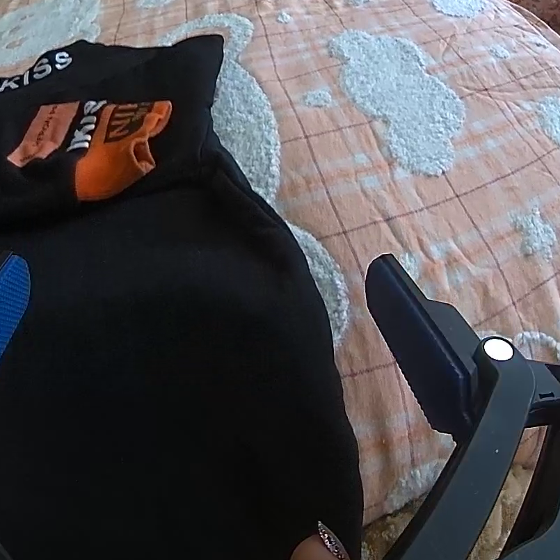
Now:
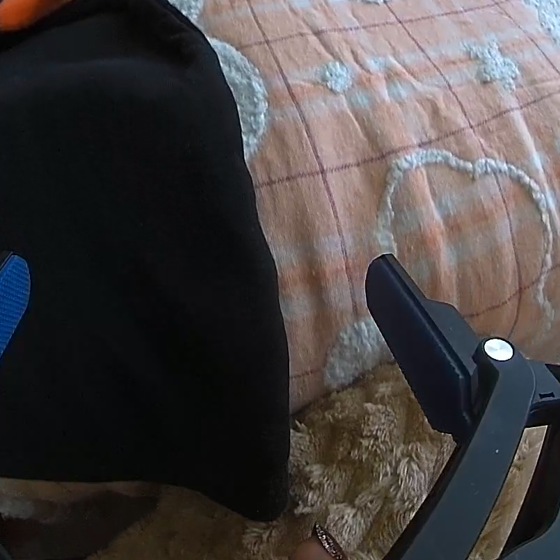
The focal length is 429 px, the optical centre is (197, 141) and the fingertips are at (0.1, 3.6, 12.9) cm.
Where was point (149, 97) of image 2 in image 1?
[252, 308]
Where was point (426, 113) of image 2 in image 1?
[478, 297]
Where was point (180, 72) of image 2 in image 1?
[274, 277]
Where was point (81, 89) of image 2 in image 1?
[183, 292]
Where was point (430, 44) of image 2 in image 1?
[483, 219]
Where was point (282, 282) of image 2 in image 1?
[359, 449]
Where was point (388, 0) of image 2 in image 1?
[446, 170]
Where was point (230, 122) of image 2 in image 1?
[322, 327]
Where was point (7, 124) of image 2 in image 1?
[111, 319]
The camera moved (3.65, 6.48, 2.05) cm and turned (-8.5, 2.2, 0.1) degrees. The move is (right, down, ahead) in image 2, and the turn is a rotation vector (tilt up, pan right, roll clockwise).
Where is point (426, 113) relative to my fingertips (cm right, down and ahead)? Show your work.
In image 1: (478, 297)
Lens distortion: too large to triangulate
Depth by eye ≈ 16.9 cm
Right of the camera ≈ 10.0 cm
Down from the camera ≈ -1.2 cm
Offset = (right, down, depth) − fingertips = (10.0, -1.2, 16.9) − (0.1, 3.6, 12.9) = (9.9, -4.8, 4.0) cm
If I closed now, would that point be between the fingertips? no
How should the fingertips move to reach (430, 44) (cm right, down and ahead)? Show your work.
In image 1: (483, 219)
Lens distortion: too large to triangulate
Depth by eye ≈ 19.6 cm
Right of the camera ≈ 12.2 cm
Down from the camera ≈ -5.1 cm
Offset = (right, down, depth) − fingertips = (12.2, -5.1, 19.6) − (0.1, 3.6, 12.9) = (12.1, -8.7, 6.7) cm
If I closed now, would that point be between the fingertips? no
